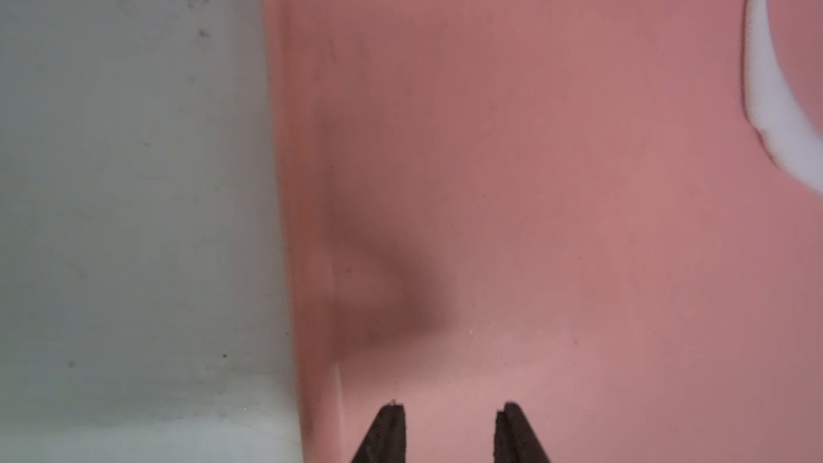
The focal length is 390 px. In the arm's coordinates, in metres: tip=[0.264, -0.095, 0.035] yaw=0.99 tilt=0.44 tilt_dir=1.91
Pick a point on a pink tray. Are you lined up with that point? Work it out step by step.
Pink tray: pixel (555, 239)
Where the gripper would land: (432, 365)
Offset right in the image: about 0.038 m
Offset up in the image: about 0.035 m
Image right, in the arm's axes = (cos(yaw), sin(yaw)) = (cos(0.99), sin(0.99)) = (0.549, 0.836)
Image up, in the arm's axes = (-sin(yaw), cos(yaw)) = (-0.836, 0.549)
Move = offset right * image right + offset up * image up = 0.038 * (0.549, 0.836) + 0.035 * (-0.836, 0.549) = (-0.008, 0.051) m
New position = tip + move = (0.264, -0.095) + (-0.008, 0.051) = (0.256, -0.044) m
Length of the move = sqrt((-0.008)^2 + 0.051^2) = 0.052 m
Lined up (within 0.02 m)? 0.052 >= 0.02, so no
